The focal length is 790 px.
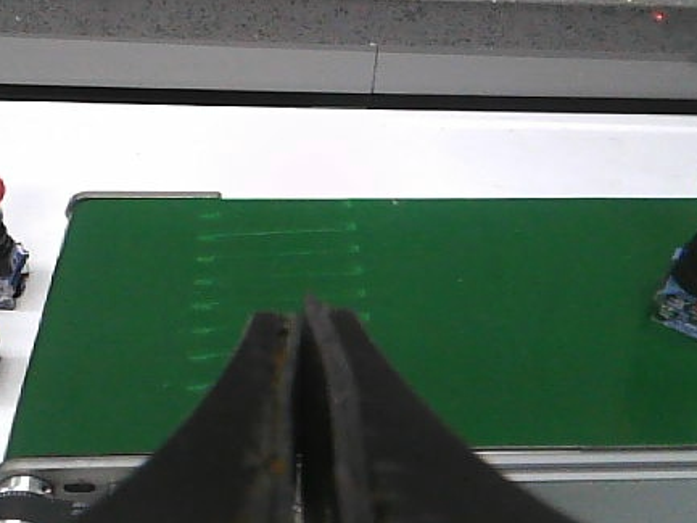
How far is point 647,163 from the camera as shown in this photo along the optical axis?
0.571 metres

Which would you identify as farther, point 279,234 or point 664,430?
point 279,234

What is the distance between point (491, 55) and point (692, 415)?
1.047 ft

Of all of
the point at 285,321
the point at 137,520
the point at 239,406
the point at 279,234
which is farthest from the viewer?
the point at 279,234

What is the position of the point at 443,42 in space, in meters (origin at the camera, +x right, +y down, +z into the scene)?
(0.068, -0.157, 0.559)

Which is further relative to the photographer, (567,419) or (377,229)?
(377,229)

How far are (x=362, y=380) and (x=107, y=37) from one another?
51.1 cm

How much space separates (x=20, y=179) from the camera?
512 millimetres

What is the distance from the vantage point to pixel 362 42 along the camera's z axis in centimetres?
55.4

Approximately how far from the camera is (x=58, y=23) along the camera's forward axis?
1.743 feet

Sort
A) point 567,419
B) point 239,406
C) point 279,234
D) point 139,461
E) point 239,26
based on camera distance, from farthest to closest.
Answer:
point 239,26 → point 279,234 → point 567,419 → point 139,461 → point 239,406

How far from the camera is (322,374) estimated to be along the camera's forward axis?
101 millimetres

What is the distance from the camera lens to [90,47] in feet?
1.803

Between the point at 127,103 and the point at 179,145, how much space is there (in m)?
0.071

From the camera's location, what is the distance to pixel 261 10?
0.531 m

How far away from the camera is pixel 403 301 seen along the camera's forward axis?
37.1cm

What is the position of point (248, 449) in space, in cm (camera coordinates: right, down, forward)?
(-1.0, 1.8, 7.8)

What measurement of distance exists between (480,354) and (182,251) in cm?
14.7

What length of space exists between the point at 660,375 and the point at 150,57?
396mm

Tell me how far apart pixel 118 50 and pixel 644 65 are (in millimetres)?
388

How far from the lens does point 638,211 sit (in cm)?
42.9

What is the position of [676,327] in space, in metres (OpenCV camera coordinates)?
(0.146, 0.029, 0.371)

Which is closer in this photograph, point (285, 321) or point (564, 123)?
point (285, 321)
